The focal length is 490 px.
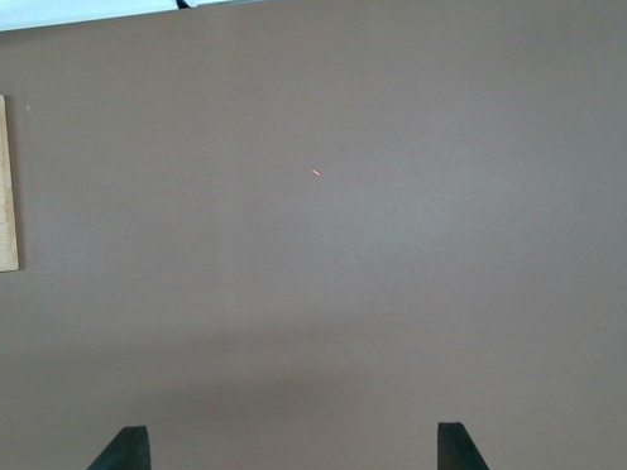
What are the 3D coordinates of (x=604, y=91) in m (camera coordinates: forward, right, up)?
(0.629, 0.379, 0.187)

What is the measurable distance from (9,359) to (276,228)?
406 millimetres

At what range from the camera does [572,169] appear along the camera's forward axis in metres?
0.626

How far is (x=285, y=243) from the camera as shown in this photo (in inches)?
25.47

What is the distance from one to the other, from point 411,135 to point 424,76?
80 mm

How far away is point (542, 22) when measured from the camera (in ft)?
2.096

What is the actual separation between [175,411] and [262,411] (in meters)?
0.117

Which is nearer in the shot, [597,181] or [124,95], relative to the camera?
[597,181]

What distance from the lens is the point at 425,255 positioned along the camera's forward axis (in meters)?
0.634

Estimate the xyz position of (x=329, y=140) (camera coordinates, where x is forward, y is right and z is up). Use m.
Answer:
(0.650, 0.021, 0.123)

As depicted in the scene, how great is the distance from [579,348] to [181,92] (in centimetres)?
62.2

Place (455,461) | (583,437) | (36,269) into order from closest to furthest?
(455,461)
(583,437)
(36,269)

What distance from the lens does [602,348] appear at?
2.008ft

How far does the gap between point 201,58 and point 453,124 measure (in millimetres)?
346

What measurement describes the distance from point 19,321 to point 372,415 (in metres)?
0.491

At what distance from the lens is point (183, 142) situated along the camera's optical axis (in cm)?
66.3

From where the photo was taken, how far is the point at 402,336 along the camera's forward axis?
0.630m

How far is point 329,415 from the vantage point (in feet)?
2.069

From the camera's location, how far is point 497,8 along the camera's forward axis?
0.644 m

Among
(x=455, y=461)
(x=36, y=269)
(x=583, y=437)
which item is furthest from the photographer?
(x=36, y=269)

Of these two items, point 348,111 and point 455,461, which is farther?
point 348,111

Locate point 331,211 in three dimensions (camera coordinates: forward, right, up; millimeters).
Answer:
(645, 24, 30)

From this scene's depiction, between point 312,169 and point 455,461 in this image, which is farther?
point 312,169
